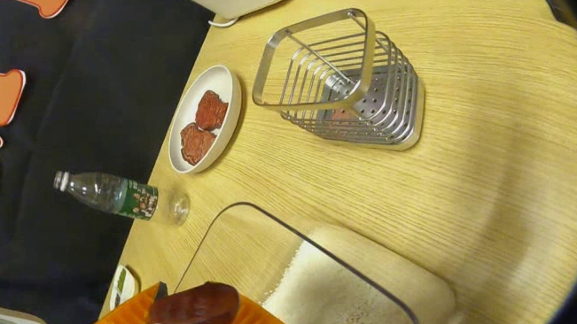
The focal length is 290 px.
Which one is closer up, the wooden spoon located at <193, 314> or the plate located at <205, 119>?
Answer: The wooden spoon
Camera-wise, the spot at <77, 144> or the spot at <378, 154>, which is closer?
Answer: The spot at <378, 154>
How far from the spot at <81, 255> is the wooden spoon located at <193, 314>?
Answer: 82.9 cm
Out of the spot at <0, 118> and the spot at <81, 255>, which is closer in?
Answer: The spot at <0, 118>
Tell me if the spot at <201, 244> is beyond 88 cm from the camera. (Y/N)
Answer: N
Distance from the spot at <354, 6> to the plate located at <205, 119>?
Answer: 31.5 cm
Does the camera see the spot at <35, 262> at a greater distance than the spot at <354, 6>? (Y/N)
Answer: Y
